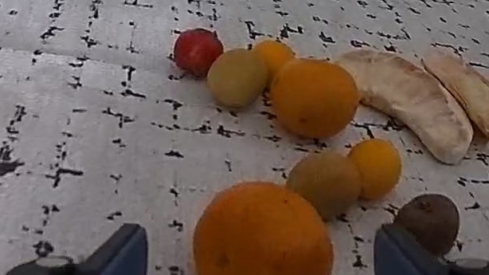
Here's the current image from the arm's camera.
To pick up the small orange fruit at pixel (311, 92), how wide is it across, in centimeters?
3.9 cm
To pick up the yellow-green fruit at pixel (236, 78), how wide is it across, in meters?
0.027 m
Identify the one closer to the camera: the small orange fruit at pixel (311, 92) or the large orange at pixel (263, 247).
the large orange
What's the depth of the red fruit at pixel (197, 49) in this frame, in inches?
11.0 in
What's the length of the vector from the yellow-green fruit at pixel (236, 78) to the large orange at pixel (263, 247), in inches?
4.6 in
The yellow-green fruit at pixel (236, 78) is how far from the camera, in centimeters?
26.6 cm
